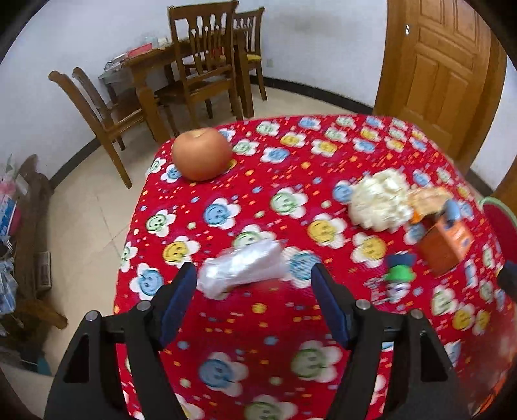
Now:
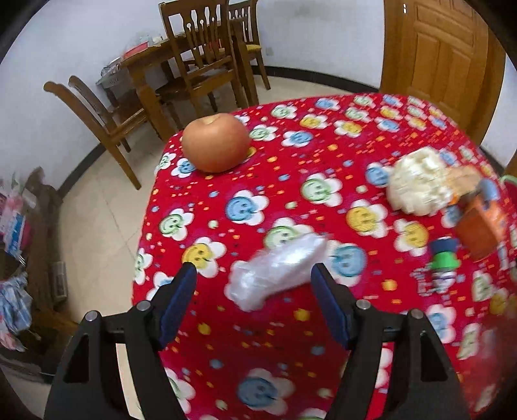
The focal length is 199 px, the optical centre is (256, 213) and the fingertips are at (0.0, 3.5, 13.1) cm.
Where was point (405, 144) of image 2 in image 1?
[378, 165]
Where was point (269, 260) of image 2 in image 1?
[231, 257]
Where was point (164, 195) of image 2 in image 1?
[152, 197]
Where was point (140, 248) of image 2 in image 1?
[127, 242]
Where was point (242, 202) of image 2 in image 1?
[218, 208]
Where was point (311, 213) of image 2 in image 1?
[276, 222]
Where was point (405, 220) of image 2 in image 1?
[364, 234]
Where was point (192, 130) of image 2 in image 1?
[181, 141]
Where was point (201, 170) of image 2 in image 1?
[186, 177]
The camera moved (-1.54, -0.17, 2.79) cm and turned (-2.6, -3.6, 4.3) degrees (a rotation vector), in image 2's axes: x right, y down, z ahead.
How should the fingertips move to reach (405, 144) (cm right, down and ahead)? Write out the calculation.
Same point in image 1: (378, 165)
Lens distortion: too large to triangulate
Estimated depth ≈ 19.6 cm
Right of the camera ≈ 19.7 cm
Down from the camera ≈ -9.1 cm
From the fingertips = (right, down, depth) - fingertips = (19.7, -9.1, 19.6) - (0.0, 3.5, 13.1) = (19.7, -12.6, 6.5) cm
Between the fingers? no
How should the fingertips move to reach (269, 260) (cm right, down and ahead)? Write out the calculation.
Same point in image 1: (231, 257)
Lens distortion: small
Corrected for the turn = (231, 257) rotated by (2.6, 3.6, -4.3) degrees = (247, 249)
Parallax in x = 247 - 269 = -22 px
Pixels from centre = 247 - 256 = -9 px
Depth = (focal length * move right - pixels from centre * move ahead) / parallax = (199 * (-1.54) - (-9) * 2.79) / (-22) = (-306.46 - (-25.11)) / (-22) = -281.35 / (-22) = 12.8 cm
Right of the camera = (x - centre x) * depth / focal length = (269 - 256) * 12.8 / 199 = 0.8 cm
Down from the camera = (y - centre y) * depth / focal length = (260 - 213) * 12.8 / 199 = 3.0 cm
From the fingertips = (right, down, depth) - fingertips = (0.8, 3.0, 12.8) - (0.0, 3.5, 13.1) = (0.8, -0.5, -0.3) cm
Between the fingers? yes
